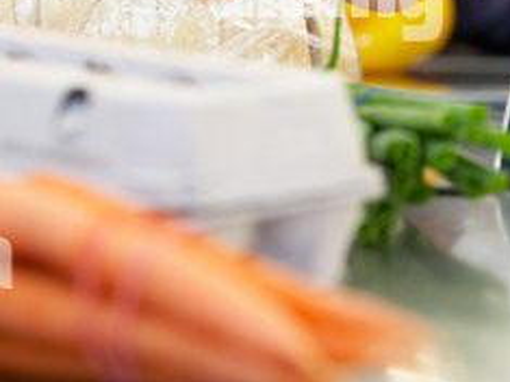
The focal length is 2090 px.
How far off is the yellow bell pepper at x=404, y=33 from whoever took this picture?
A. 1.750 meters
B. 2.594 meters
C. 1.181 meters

C

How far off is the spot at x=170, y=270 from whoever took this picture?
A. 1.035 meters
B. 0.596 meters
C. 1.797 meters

B

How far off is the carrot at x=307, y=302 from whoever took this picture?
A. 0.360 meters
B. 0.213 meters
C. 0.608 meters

C

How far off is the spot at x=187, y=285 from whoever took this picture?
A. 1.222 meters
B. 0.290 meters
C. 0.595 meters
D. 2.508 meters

C

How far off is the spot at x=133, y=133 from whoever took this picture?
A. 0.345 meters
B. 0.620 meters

B

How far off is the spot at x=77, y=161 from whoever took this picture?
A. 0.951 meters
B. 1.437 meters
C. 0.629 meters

C

